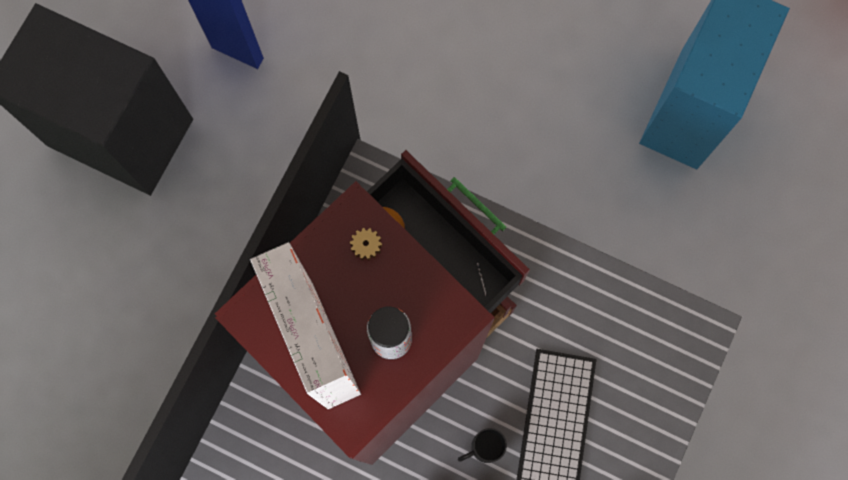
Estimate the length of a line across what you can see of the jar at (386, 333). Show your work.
True span ≈ 6.1 cm
Opposite edges: (370, 340), (409, 325)
Span in pixels = √((409 - 370)² + (340 - 325)²) = 42 px
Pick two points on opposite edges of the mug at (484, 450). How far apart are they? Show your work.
True span ≈ 6.7 cm
Opposite edges: (472, 441), (497, 460)
Span in pixels = √((497 - 472)² + (460 - 441)²) = 31 px
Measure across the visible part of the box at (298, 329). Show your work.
True span ≈ 6.1 cm
Opposite edges: (283, 336), (326, 317)
Span in pixels = √((326 - 283)² + (336 - 317)²) = 47 px
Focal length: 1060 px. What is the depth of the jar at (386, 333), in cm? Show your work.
Depth = focal length × true span / span in pixels = 1060 × 6.1 / 42 = 154.0 cm
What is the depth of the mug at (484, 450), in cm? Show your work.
Depth = focal length × true span / span in pixels = 1060 × 6.7 / 31 = 229.1 cm
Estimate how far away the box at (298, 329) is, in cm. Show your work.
Depth = focal length × true span / span in pixels = 1060 × 6.1 / 47 = 137.6 cm
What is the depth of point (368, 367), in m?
1.689
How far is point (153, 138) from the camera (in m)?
2.951
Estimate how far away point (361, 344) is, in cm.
169.7
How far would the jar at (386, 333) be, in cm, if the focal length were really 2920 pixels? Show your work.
Depth = focal length × true span / span in pixels = 2920 × 6.1 / 42 = 424.1 cm
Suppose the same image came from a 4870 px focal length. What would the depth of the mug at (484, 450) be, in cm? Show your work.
Depth = focal length × true span / span in pixels = 4870 × 6.7 / 31 = 1052.5 cm
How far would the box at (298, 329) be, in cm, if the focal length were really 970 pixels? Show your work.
Depth = focal length × true span / span in pixels = 970 × 6.1 / 47 = 125.9 cm
